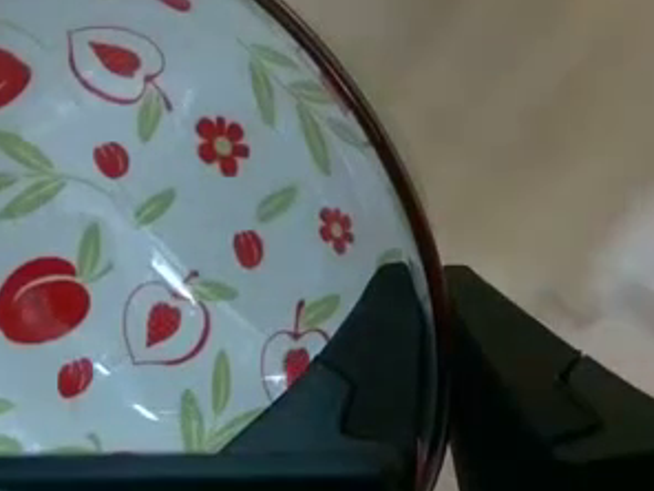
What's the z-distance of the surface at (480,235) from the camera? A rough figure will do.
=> about 27 cm
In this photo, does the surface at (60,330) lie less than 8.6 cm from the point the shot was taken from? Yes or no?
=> no
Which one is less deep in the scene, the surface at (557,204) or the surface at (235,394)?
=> the surface at (235,394)
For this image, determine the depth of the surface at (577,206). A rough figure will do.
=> about 25 cm
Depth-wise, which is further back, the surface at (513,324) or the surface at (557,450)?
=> the surface at (513,324)
